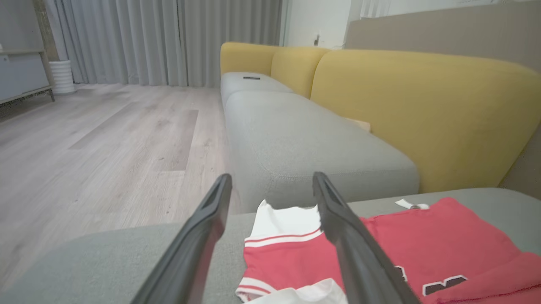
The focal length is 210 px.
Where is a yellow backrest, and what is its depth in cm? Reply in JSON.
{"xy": [448, 106], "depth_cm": 62.9}
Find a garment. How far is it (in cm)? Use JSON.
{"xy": [455, 256], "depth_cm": 28.5}
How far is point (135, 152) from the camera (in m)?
1.26
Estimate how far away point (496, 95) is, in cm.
53.1
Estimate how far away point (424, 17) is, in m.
0.99
